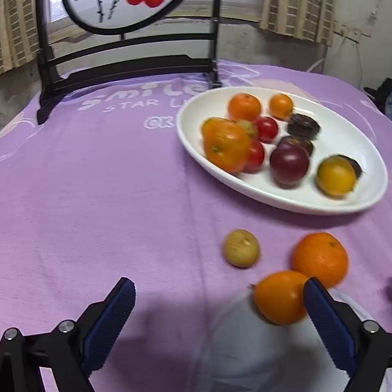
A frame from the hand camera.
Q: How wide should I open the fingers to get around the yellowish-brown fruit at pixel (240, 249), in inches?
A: I'd put it at 1.1 inches.
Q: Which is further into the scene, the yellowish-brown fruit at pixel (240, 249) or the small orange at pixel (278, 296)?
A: The more distant is the yellowish-brown fruit.
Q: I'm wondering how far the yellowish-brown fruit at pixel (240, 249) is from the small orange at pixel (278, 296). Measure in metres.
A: Around 0.041 metres.
